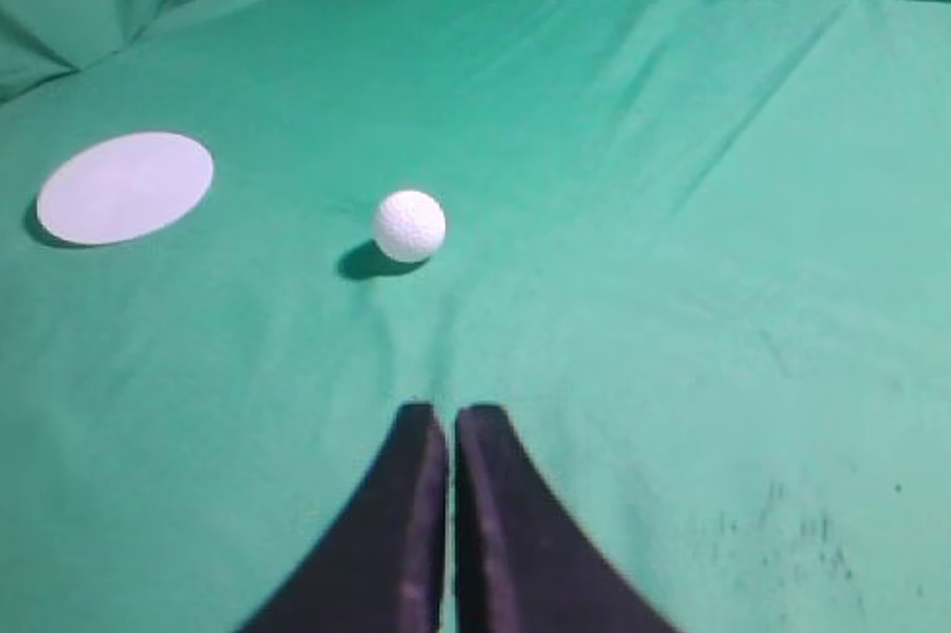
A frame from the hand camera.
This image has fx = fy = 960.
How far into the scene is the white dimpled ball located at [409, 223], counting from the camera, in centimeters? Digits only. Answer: 52.0
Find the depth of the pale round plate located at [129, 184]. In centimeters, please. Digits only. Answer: 67.4
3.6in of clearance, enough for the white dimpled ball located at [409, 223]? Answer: Yes.
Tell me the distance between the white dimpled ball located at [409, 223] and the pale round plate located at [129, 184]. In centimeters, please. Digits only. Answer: 25.5
